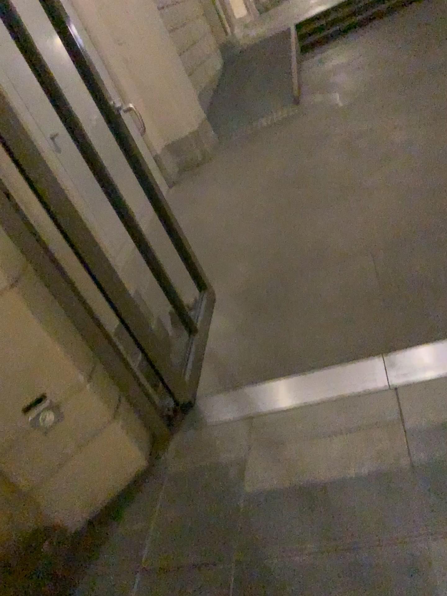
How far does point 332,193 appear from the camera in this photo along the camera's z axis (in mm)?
3119

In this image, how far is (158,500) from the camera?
1636 mm

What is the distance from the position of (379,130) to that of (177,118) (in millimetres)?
2059

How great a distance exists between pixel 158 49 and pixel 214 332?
11.3ft

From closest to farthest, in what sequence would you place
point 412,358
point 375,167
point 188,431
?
point 412,358, point 188,431, point 375,167

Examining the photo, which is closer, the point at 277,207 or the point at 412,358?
the point at 412,358

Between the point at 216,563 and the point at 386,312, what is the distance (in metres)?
1.10

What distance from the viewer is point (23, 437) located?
5.01ft

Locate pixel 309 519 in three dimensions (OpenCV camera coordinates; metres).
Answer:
(0.24, 0.62, 1.35)

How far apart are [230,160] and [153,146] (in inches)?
31.2

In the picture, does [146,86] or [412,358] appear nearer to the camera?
[412,358]

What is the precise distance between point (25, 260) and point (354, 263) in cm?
148

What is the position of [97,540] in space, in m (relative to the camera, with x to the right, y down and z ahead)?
(-0.41, 0.81, 1.61)

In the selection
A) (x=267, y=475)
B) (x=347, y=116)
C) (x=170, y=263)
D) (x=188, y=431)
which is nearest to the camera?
(x=267, y=475)

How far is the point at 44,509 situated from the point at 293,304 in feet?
4.23

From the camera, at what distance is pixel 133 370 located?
77.2 inches

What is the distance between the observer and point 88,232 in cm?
169

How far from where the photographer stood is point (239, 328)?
7.50 feet

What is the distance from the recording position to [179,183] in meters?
4.74

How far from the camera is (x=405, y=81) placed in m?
4.58

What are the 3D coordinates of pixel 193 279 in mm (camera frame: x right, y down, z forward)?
(-148, -63, 2516)

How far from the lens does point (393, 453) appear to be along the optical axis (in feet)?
4.60

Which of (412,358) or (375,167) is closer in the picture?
(412,358)
